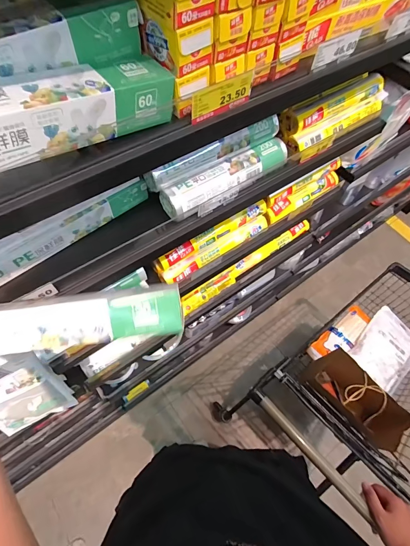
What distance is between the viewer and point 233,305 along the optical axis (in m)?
1.24

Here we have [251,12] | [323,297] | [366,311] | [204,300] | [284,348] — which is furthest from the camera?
[323,297]

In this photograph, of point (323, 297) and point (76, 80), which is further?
point (323, 297)

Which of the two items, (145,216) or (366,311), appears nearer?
(145,216)

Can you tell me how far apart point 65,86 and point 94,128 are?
42 millimetres

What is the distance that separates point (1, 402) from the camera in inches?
24.53

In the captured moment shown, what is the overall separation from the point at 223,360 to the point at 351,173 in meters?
1.12

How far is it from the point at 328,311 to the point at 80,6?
6.056 ft

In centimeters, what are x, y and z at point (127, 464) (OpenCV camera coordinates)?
(-34.6, 85.0, 139.4)

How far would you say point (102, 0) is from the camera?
1.006 ft

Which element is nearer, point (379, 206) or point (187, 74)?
point (187, 74)

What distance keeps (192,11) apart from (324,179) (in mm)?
653

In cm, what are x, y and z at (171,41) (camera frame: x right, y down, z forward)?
(-3.4, -23.6, 31.9)

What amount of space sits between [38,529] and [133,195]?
149.7cm

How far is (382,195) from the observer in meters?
1.49

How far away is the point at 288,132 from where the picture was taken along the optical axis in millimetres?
618

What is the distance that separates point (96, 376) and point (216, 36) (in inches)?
31.79

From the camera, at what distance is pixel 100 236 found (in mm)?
586

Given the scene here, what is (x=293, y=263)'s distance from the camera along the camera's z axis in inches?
53.31

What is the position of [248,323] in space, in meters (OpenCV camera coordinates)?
(0.232, 0.266, 1.654)

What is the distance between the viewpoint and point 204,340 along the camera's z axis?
1.47m

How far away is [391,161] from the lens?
3.837 feet

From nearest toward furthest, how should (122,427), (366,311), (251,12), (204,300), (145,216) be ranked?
1. (251,12)
2. (145,216)
3. (204,300)
4. (366,311)
5. (122,427)
